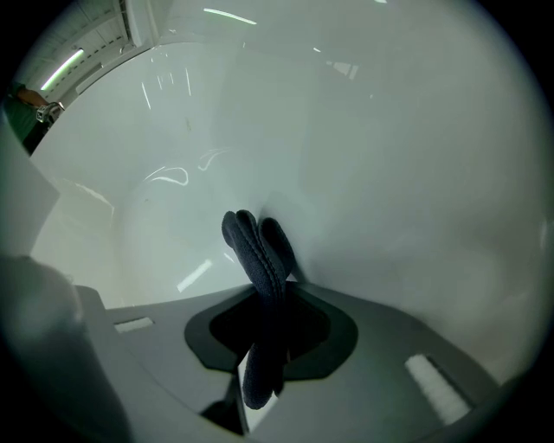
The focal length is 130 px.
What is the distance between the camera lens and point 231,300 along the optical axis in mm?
75

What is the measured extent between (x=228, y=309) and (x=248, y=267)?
0.115 feet

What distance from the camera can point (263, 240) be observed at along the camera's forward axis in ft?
0.328

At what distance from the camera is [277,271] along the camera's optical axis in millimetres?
94

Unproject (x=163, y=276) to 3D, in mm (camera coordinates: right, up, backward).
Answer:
(-324, -163, -288)

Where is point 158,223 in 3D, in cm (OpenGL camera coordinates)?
(-37.3, -1.2, -33.3)

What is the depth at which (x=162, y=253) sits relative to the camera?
30.9cm

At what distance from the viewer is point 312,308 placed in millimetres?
68

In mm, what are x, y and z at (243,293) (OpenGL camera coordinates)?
(-24, -54, -86)

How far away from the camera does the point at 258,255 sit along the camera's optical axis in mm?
95

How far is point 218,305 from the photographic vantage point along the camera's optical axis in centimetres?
6.6

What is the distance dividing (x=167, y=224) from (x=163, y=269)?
0.133 m

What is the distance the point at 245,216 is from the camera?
104mm

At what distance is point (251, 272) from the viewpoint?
94mm
